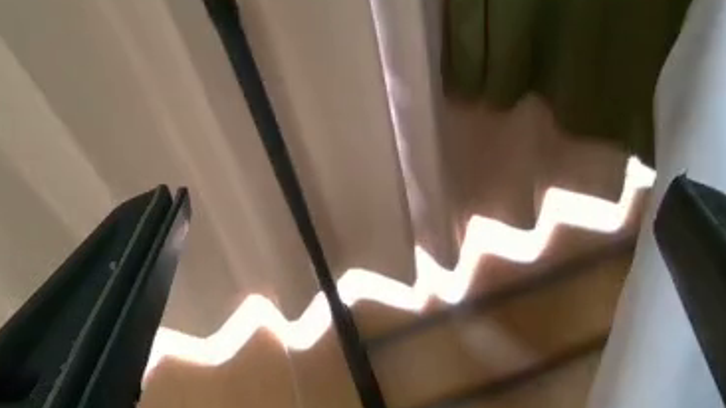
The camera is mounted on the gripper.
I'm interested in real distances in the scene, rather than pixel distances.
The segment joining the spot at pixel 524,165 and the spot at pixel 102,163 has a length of 65 cm.
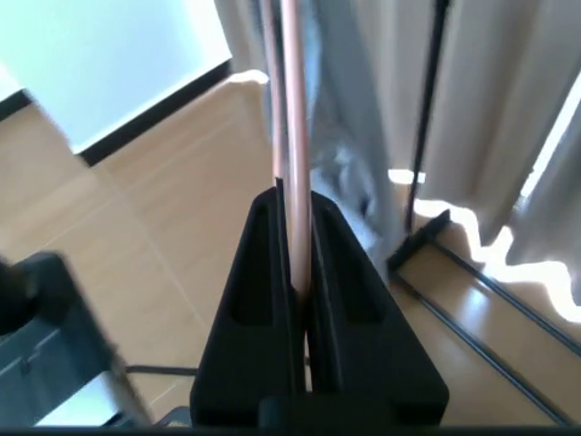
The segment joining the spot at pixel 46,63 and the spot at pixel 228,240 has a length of 94 cm.
